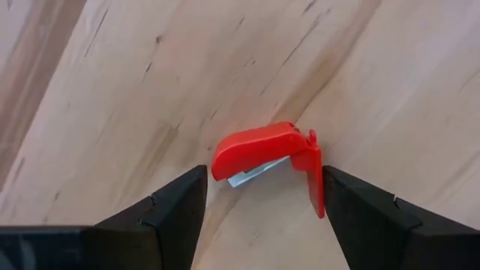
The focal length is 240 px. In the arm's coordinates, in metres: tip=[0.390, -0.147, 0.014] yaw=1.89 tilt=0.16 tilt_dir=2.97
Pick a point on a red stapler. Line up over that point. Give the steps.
Red stapler: at (267, 153)
Where the gripper would land: (262, 175)
Gap right in the image ~ 0.000 m
Gap up in the image ~ 0.015 m
Image right, in the arm's axes = (cos(yaw), sin(yaw)) = (cos(1.89), sin(1.89)) = (-0.314, 0.949)
Image up, in the arm's axes = (-sin(yaw), cos(yaw)) = (-0.949, -0.314)
Move = gap right * image right + gap up * image up = 0.000 * (-0.314, 0.949) + 0.015 * (-0.949, -0.314) = (-0.014, -0.005) m
New position = tip + move = (0.390, -0.147) + (-0.014, -0.005) = (0.376, -0.152) m
Distance to move = sqrt((-0.014)**2 + (-0.005)**2) = 0.015 m
Lined up before the move (within 0.02 m)? 0.015 < 0.02, so yes
